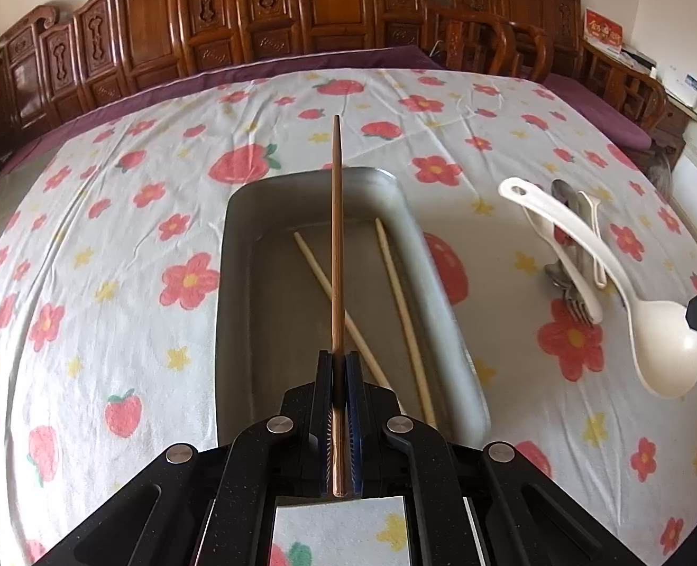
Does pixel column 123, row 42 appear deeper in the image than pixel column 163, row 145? yep
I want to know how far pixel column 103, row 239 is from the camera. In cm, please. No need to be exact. 27
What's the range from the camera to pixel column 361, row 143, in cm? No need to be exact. 35
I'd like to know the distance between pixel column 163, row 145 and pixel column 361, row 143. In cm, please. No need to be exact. 28
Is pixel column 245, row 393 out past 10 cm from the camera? yep
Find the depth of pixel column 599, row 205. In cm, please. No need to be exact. 30
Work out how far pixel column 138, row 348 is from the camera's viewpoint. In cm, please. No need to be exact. 20
